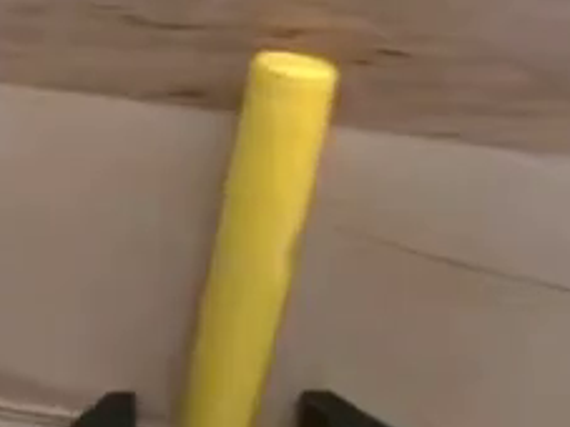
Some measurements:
the spot at pixel (450, 398) range from camera = 10.7 centimetres.
estimated 3D distance, the spot at pixel (488, 126) to the spot at pixel (505, 242) = 1.4 centimetres.
3D dist the spot at pixel (86, 89) to the spot at pixel (450, 398) = 6.0 centimetres.
the spot at pixel (234, 312) distance from viewpoint = 9.8 centimetres.
the spot at pixel (505, 242) range from camera = 9.9 centimetres.
the spot at pixel (48, 89) camera range = 9.1 centimetres.
